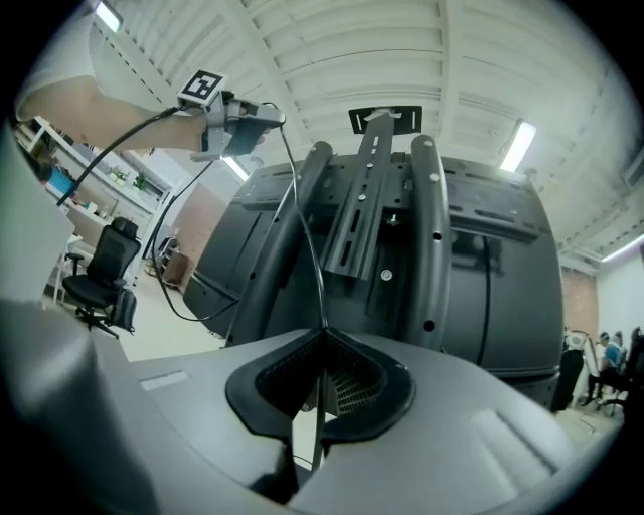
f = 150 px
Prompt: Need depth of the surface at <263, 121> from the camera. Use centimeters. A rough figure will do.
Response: 21 cm

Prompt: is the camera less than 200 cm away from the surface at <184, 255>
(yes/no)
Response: No

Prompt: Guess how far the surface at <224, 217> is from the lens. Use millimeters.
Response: 542 mm

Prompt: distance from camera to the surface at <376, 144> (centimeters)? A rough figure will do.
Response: 30 cm

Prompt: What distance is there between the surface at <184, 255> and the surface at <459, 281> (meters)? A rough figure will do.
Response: 5.21 m

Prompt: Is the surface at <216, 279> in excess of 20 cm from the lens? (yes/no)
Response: Yes

